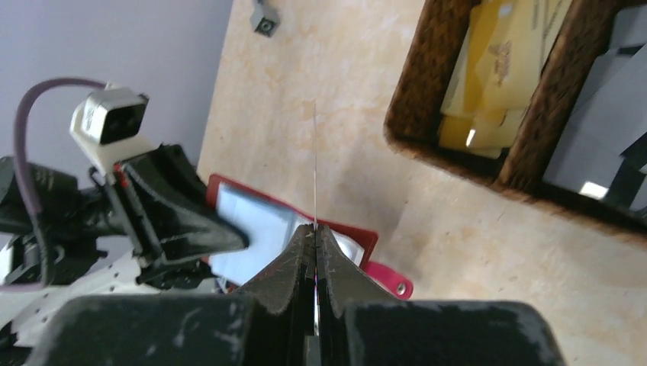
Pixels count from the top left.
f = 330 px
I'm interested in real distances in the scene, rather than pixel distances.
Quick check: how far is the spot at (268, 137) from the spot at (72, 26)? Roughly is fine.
roughly 15 inches

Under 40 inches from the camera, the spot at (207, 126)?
yes

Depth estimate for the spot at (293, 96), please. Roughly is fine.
roughly 19 inches

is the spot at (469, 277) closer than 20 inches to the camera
yes

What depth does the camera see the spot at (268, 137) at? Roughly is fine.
roughly 20 inches

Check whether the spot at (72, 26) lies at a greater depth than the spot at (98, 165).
yes

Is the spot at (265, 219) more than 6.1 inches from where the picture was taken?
yes

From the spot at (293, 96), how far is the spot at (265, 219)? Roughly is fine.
roughly 10 inches

